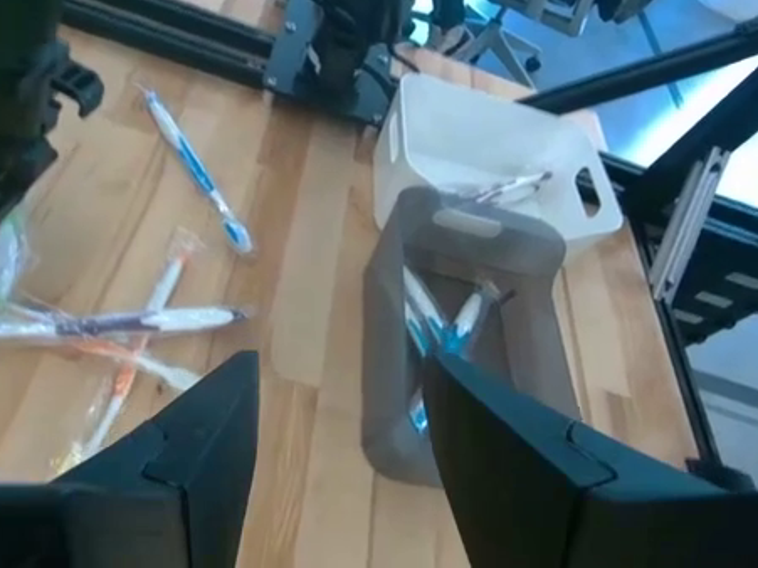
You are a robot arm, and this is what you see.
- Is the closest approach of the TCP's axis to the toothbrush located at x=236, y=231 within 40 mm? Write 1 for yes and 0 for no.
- 0
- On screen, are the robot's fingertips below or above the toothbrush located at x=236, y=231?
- below
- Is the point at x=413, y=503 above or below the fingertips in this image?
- below
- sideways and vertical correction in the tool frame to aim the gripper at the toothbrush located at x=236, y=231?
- left by 61 mm, then down by 60 mm
